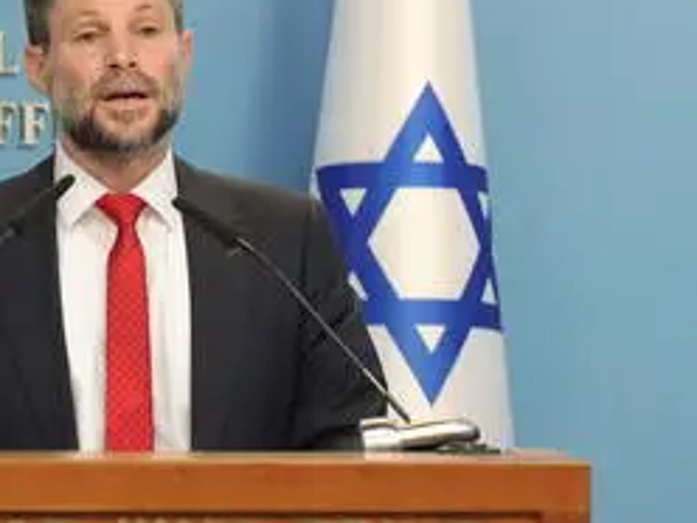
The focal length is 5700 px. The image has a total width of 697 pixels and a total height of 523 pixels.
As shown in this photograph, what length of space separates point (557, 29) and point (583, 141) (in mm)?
230

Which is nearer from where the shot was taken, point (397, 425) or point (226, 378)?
point (397, 425)

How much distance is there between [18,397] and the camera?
7.03 metres

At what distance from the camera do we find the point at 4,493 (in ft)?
16.4

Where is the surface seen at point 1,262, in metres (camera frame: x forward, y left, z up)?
(7.25, 0.44, 0.00)

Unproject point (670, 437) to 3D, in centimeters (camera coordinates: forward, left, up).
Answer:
(1145, -65, -35)

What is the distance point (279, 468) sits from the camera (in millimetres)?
5061

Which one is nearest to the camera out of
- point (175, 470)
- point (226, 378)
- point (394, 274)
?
point (175, 470)

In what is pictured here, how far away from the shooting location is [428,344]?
10.3 meters

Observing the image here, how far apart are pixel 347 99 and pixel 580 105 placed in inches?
36.7

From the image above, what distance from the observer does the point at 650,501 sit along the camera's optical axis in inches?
451

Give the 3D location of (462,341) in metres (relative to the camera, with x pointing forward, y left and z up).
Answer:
(10.37, -0.21, -0.15)

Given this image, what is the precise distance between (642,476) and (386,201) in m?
1.27

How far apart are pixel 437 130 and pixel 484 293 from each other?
31 centimetres

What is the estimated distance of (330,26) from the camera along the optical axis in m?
11.2

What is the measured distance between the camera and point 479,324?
411 inches

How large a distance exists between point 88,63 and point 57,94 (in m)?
0.06

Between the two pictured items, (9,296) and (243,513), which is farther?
(9,296)

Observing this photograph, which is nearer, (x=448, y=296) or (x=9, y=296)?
(x=9, y=296)

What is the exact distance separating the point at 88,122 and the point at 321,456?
2.44 metres

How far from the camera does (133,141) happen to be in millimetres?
7549

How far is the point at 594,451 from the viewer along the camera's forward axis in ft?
37.3

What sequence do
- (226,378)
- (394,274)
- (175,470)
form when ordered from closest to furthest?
(175,470), (226,378), (394,274)
